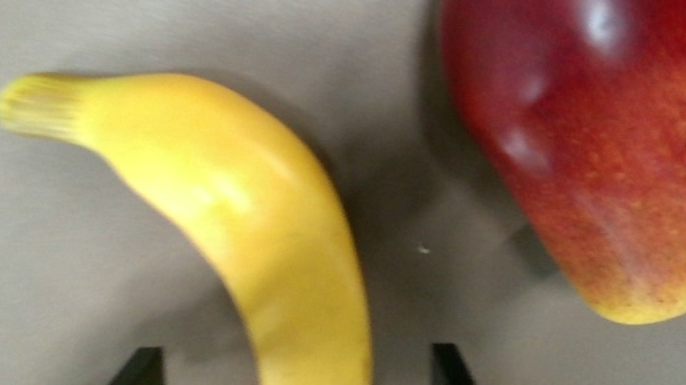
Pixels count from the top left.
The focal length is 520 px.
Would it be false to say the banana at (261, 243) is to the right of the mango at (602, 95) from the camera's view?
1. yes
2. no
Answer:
1
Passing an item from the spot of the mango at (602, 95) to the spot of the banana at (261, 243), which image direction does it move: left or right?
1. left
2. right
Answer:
1
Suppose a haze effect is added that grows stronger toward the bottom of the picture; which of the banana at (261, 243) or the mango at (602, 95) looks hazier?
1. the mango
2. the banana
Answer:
2
